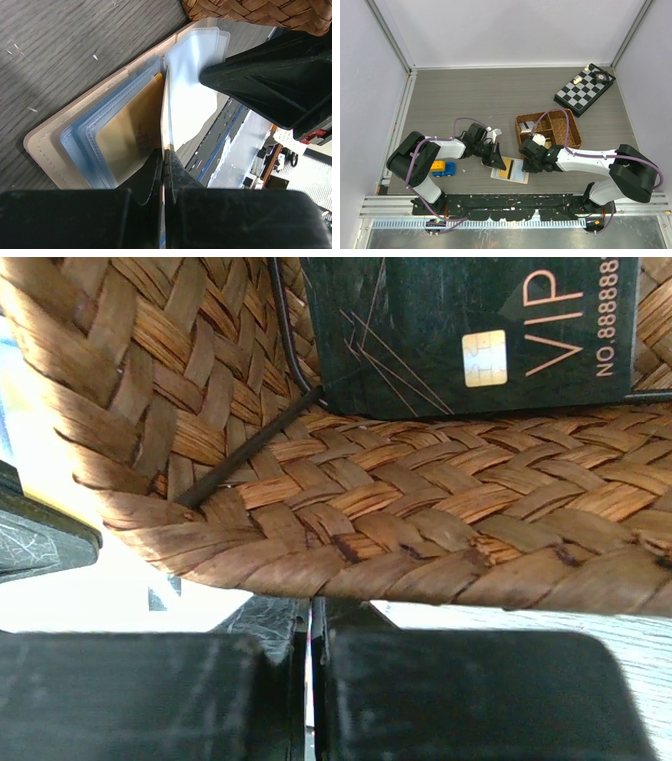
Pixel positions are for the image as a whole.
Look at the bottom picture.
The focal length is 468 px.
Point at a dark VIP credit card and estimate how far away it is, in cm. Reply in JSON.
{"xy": [467, 319], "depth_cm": 9.5}
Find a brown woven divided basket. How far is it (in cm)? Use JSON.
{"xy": [401, 523], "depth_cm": 6.5}
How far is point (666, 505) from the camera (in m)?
0.061
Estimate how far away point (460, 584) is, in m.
0.052
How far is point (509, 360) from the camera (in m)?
0.095
